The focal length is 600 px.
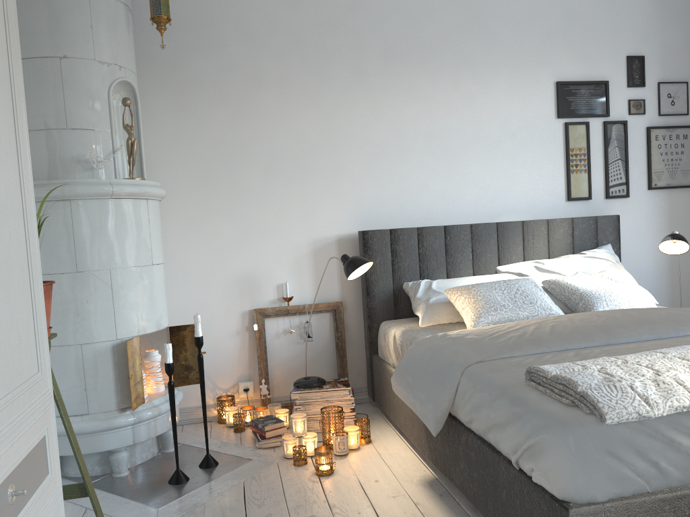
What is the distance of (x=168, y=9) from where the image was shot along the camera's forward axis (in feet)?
9.93

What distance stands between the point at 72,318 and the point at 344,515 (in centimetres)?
142

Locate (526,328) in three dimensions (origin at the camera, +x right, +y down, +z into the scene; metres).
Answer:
(0.76, 0.25, 2.50)

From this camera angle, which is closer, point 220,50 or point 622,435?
point 622,435

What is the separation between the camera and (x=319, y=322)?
3.59 metres

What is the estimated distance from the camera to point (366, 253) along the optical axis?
11.4ft

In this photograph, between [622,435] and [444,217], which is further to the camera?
[444,217]

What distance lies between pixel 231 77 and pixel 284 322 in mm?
1450

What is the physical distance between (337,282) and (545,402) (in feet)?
6.59

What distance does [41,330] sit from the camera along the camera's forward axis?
111 cm

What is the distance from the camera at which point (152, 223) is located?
285 centimetres

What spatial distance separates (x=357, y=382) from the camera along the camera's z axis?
12.0 feet

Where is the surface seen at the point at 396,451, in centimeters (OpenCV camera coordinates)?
(24, 86, 283)

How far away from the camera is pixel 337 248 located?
3594 millimetres

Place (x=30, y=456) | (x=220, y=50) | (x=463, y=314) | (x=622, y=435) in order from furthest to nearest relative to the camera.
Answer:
(x=220, y=50) → (x=463, y=314) → (x=622, y=435) → (x=30, y=456)

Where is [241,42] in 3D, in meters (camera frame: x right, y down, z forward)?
(-0.59, -1.30, 3.42)

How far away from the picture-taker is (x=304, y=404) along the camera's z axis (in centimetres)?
315

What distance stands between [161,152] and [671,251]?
9.75 feet

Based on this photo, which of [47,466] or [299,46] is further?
[299,46]

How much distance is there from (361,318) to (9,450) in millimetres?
2799

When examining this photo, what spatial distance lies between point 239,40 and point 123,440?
88.2 inches

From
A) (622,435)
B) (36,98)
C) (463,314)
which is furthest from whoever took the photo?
(463,314)

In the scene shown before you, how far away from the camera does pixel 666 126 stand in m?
3.97
